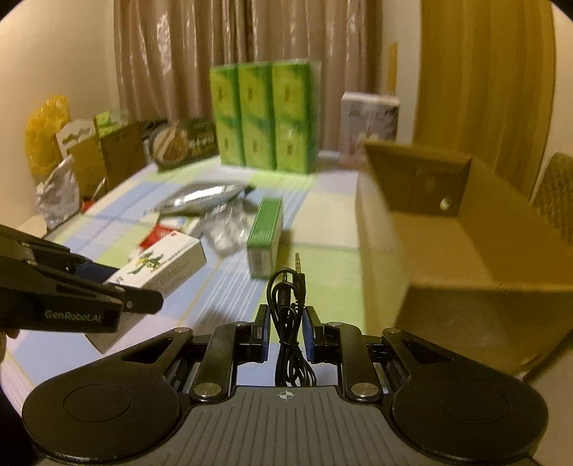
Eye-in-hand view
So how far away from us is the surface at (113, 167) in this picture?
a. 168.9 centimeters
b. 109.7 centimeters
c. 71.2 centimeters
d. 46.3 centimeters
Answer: b
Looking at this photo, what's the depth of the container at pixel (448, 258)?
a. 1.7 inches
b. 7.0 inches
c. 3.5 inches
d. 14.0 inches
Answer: d
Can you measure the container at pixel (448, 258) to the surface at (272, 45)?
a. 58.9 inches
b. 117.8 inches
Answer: a
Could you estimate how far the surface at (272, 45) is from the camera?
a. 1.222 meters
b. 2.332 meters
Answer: a
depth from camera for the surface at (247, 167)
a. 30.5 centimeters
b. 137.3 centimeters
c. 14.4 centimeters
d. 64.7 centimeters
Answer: d
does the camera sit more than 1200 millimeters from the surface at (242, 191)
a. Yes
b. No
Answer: b
